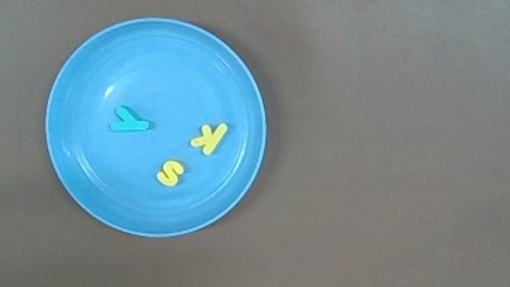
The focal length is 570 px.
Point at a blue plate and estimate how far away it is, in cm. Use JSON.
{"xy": [88, 159], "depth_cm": 52.7}
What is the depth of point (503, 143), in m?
0.537
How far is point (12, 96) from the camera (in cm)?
52.6
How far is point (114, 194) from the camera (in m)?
0.531
